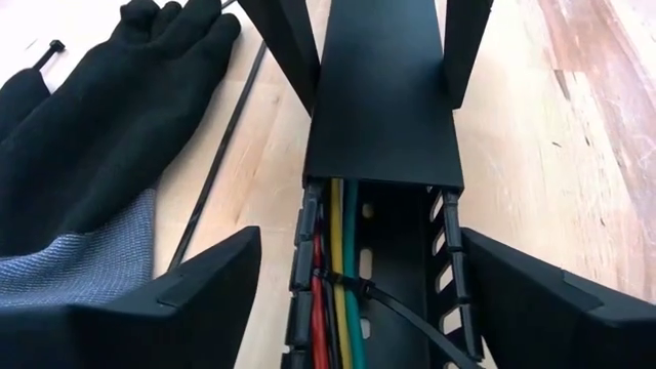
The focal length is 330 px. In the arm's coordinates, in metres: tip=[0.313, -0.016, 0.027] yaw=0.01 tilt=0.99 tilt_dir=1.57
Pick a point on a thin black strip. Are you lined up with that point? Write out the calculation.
Thin black strip: pixel (354, 282)
Where the gripper would land if lowered straight down: (360, 253)
Offset right in the image: about -0.002 m
Offset up in the image: about -0.010 m
Image right, in the arm's axes = (cos(yaw), sin(yaw)) = (cos(0.01), sin(0.01)) = (1.000, 0.010)
Image up, in the arm's axes = (-sin(yaw), cos(yaw)) = (-0.010, 1.000)
Move = offset right * image right + offset up * image up = -0.002 * (1.000, 0.010) + (-0.010) * (-0.010, 1.000) = (-0.002, -0.010) m
Target = tip + move = (0.313, -0.016) + (-0.002, -0.010) = (0.311, -0.026) m
Distance to move = sqrt((-0.002)^2 + (-0.010)^2) = 0.010 m
Lined up (within 0.02 m)? 0.010 < 0.02, so yes
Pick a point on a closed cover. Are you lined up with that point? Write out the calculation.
Closed cover: pixel (384, 113)
Where the gripper would land if lowered straight down: (360, 253)
Offset right in the image: about 0.009 m
Offset up in the image: about 0.039 m
Image right, in the arm's axes = (cos(yaw), sin(yaw)) = (cos(0.01), sin(0.01)) = (1.000, 0.010)
Image up, in the arm's axes = (-sin(yaw), cos(yaw)) = (-0.010, 1.000)
Move = offset right * image right + offset up * image up = 0.009 * (1.000, 0.010) + 0.039 * (-0.010, 1.000) = (0.009, 0.039) m
Target = tip + move = (0.313, -0.016) + (0.009, 0.039) = (0.322, 0.023) m
Distance to move = sqrt(0.009^2 + 0.039^2) = 0.040 m
Lined up (within 0.02 m)? 0.040 >= 0.02, so no
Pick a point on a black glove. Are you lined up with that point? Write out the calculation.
Black glove: pixel (92, 154)
Where the gripper would land if lowered straight down: (360, 253)
Offset right in the image: about -0.122 m
Offset up in the image: about 0.055 m
Image right, in the arm's axes = (cos(yaw), sin(yaw)) = (cos(0.01), sin(0.01)) = (1.000, 0.010)
Image up, in the arm's axes = (-sin(yaw), cos(yaw)) = (-0.010, 1.000)
Move = offset right * image right + offset up * image up = -0.122 * (1.000, 0.010) + 0.055 * (-0.010, 1.000) = (-0.123, 0.054) m
Target = tip + move = (0.313, -0.016) + (-0.123, 0.054) = (0.190, 0.038) m
Distance to move = sqrt((-0.123)^2 + 0.054^2) = 0.134 m
Lined up (within 0.02 m)? 0.134 >= 0.02, so no
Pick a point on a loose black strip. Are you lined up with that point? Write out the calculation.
Loose black strip: pixel (220, 154)
Where the gripper would land if lowered straight down: (360, 253)
Offset right in the image: about -0.065 m
Offset up in the image: about 0.064 m
Image right, in the arm's axes = (cos(yaw), sin(yaw)) = (cos(0.01), sin(0.01)) = (1.000, 0.010)
Image up, in the arm's axes = (-sin(yaw), cos(yaw)) = (-0.010, 1.000)
Move = offset right * image right + offset up * image up = -0.065 * (1.000, 0.010) + 0.064 * (-0.010, 1.000) = (-0.066, 0.063) m
Target = tip + move = (0.313, -0.016) + (-0.066, 0.063) = (0.247, 0.047) m
Distance to move = sqrt((-0.066)^2 + 0.063^2) = 0.091 m
Lined up (within 0.02 m)? 0.091 >= 0.02, so no
